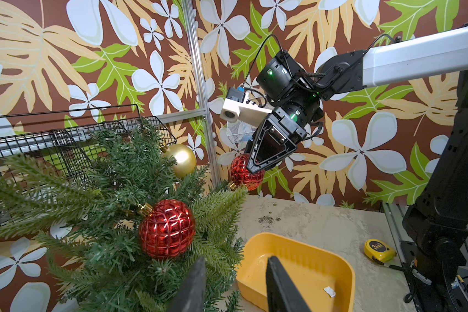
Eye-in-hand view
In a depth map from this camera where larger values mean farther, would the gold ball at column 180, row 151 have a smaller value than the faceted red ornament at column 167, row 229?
no
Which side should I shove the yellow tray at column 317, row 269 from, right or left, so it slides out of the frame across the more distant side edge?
right
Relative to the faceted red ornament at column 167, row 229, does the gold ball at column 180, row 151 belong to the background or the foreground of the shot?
the background
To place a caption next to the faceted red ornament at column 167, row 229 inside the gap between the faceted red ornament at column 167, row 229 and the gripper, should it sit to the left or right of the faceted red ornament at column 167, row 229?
right
